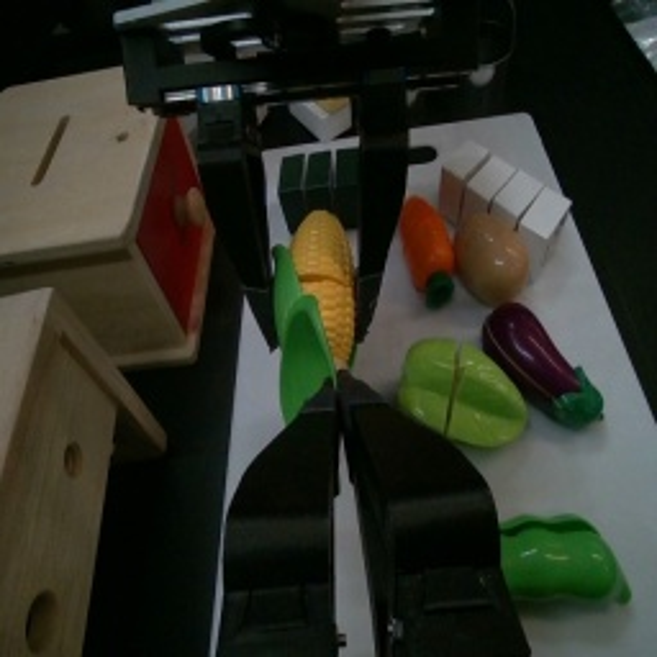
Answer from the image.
Find the distance between pixel [73, 540] and the camera. In centimetres, please. Leave out the unit. Answer: 18.4
Which object has the greater depth, pixel [447, 352] or pixel [150, 314]? Answer: pixel [150, 314]
Work out how far pixel [350, 522] is from the camera's viewpoint. In centimetres, please. Leave out the unit. Answer: 24.1
how much deeper in the frame is pixel [632, 103] than pixel [414, 209]
In centimetres, please. Leave out the unit. Answer: 6.2
If you stretched a string from pixel [73, 540] straight to pixel [447, 352], how long would it be? In centimetres, please. Leave out the unit. Answer: 20.7
How far is pixel [414, 209] away from pixel [150, 314]? In centimetres, please. Leave out the unit. Answer: 20.3
How far apart are pixel [350, 522] and pixel [632, 103] in real space, point to point? In centimetres, please. Leave out the unit. Answer: 38.8
